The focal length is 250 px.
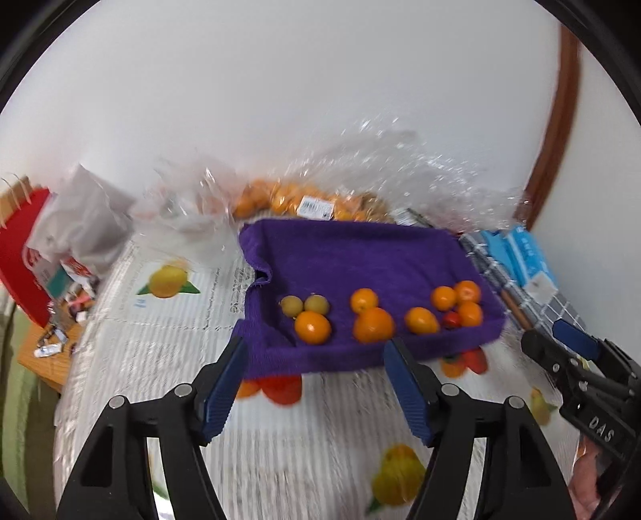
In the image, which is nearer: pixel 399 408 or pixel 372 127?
pixel 399 408

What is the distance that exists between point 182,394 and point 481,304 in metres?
0.385

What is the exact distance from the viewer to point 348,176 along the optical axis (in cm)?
43.4

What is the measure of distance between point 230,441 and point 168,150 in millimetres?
503

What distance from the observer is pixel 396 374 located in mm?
94

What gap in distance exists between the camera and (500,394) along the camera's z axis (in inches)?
8.77

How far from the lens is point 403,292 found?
323mm

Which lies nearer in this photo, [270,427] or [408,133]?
[270,427]

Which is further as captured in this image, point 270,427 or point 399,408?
point 399,408

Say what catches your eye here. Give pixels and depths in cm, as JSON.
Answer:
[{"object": "table", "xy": [160, 336], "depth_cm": 22.5}, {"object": "purple towel", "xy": [360, 256], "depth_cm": 36.5}, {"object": "small red tomato", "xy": [452, 319], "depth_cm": 27.6}]

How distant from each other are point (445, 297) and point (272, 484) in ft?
0.959

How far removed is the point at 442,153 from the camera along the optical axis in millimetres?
450

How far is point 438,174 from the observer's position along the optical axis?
0.456 meters

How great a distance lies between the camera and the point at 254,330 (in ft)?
0.675

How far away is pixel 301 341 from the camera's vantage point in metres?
0.243

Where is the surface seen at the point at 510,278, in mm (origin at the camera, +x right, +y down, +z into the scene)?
(331, 1, 324)

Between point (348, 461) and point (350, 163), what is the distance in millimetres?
462

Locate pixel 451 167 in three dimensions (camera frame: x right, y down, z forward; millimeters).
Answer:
(307, -250, 459)
